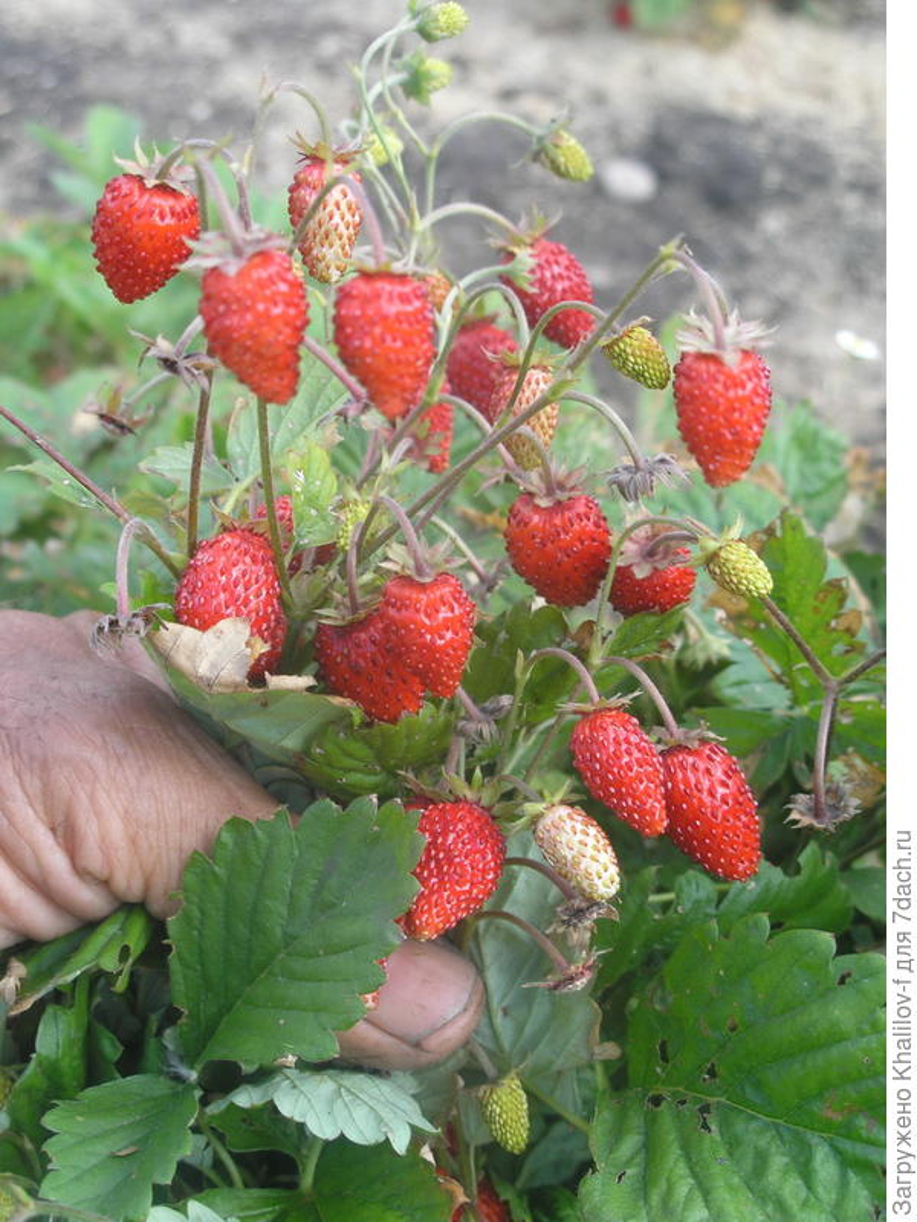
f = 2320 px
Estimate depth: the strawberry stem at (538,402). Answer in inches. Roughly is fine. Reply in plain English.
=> Somewhere near 13 inches.
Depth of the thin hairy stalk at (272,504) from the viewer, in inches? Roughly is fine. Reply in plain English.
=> 14 inches, roughly.
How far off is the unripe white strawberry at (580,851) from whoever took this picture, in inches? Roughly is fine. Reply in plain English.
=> 14 inches.
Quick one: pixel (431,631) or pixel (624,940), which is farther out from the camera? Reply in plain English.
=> Farther: pixel (624,940)
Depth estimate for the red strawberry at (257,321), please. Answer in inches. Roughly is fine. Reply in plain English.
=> About 12 inches.
